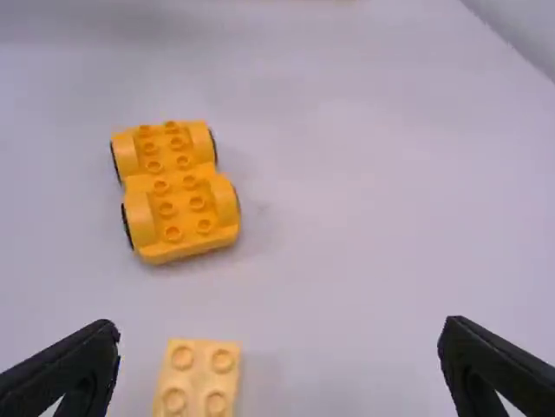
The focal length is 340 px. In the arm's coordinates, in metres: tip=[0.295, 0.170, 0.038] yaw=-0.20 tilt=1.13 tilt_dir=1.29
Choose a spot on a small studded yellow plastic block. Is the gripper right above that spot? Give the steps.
Small studded yellow plastic block: at (198, 383)
Spot straight below the gripper: (251, 394)
Error right in the picture: about -0.023 m
Error up in the picture: about -0.001 m
Picture right, in the arm's axes = (cos(yaw), sin(yaw)) = (cos(-0.20), sin(-0.20)) = (0.980, -0.199)
Picture up, in the arm's axes = (-sin(yaw), cos(yaw)) = (0.199, 0.980)
Move = error right * picture right + error up * picture up = -0.023 * (0.980, -0.199) + (-0.001) * (0.199, 0.980) = (-0.023, 0.004) m
Goal = tip + move = (0.295, 0.170) + (-0.023, 0.004) = (0.272, 0.174) m
Length of the move = sqrt((-0.023)^2 + 0.004^2) = 0.023 m
Lined up (within 0.02 m)? 0.023 >= 0.02, so no
